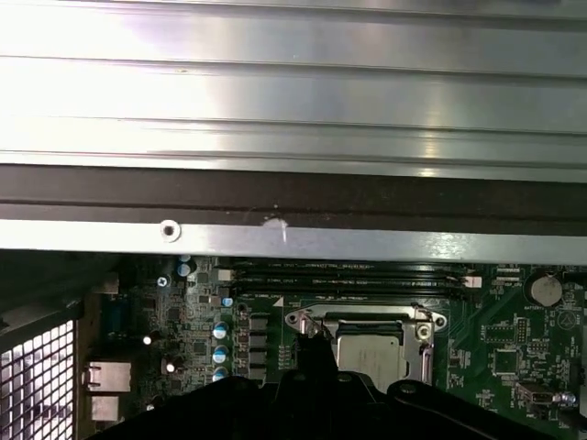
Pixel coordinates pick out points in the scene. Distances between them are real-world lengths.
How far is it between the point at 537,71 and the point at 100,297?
0.32 metres

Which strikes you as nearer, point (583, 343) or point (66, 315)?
point (66, 315)

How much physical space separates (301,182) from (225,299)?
0.517 ft

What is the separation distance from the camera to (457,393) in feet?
0.76

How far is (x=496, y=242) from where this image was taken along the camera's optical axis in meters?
0.08

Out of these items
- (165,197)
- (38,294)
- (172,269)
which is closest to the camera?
(165,197)

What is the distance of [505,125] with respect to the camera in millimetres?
256

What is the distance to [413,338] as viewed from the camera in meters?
0.22

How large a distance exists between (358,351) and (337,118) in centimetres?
15.6

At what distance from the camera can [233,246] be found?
0.08m

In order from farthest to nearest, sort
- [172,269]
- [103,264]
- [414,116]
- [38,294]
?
[414,116] → [172,269] → [103,264] → [38,294]

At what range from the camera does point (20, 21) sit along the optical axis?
0.24m

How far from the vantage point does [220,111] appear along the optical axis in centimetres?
25.2

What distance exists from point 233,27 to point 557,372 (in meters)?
0.32

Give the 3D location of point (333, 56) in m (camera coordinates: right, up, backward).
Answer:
(0.029, 0.118, -0.250)

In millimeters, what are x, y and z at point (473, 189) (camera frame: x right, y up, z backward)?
(39, 8, -78)

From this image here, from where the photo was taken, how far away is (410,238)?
7.9 cm

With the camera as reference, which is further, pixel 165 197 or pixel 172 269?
pixel 172 269

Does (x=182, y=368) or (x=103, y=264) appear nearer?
(x=103, y=264)

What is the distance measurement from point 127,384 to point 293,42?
9.40 inches

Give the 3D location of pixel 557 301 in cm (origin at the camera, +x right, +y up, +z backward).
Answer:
(17.0, -4.8, -23.1)

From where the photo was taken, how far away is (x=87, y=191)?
0.08 m

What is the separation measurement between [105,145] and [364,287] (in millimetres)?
202
